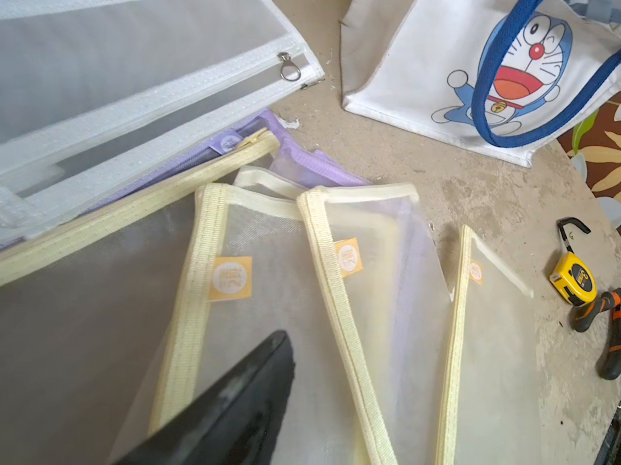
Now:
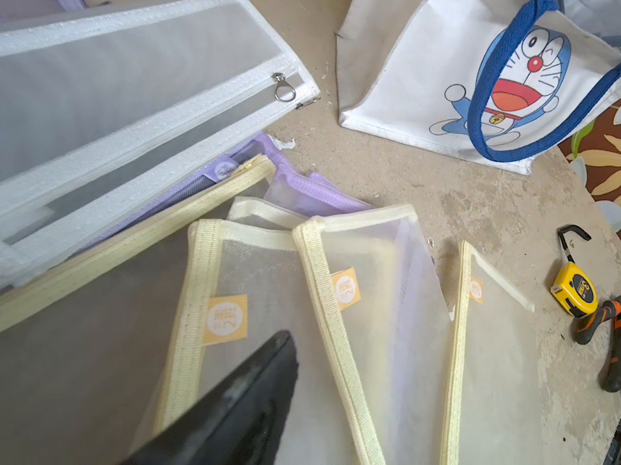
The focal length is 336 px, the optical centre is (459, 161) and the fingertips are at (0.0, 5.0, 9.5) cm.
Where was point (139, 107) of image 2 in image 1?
[147, 76]
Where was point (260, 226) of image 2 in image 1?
[265, 194]
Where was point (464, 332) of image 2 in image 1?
[463, 311]
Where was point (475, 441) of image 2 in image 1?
[474, 420]
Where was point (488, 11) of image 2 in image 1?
out of view
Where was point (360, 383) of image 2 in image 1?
[361, 348]
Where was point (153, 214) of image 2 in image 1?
[160, 180]
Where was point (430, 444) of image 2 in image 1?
[429, 416]
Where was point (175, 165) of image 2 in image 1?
[182, 134]
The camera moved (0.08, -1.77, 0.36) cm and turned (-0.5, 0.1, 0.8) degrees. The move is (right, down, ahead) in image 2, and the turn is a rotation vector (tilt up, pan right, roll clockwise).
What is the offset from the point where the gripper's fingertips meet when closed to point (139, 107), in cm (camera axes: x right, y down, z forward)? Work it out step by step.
In image 1: (147, 76)
Lens distortion: small, but non-square pixels can throw off triangulation
Estimated depth ≈ 20.6 cm
Right of the camera = (x - centre x) * depth / focal length = (139 - 459) * 20.6 / 336 = -19.6 cm
Down from the camera = (y - centre y) * depth / focal length = (107 - 161) * 20.6 / 336 = -3.3 cm
Offset = (right, down, depth) - fingertips = (-19.6, -3.3, 20.6) - (0.0, 5.0, 9.5) = (-19.6, -8.3, 11.1) cm
Between the fingers? no
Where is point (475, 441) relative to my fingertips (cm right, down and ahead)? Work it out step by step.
In image 1: (474, 420)
Lens distortion: small, but non-square pixels can throw off triangulation
Estimated depth ≈ 25.9 cm
Right of the camera ≈ 1.2 cm
Down from the camera ≈ 20.2 cm
Offset = (right, down, depth) - fingertips = (1.2, 20.2, 25.9) - (0.0, 5.0, 9.5) = (1.2, 15.2, 16.4) cm
Between the fingers? no
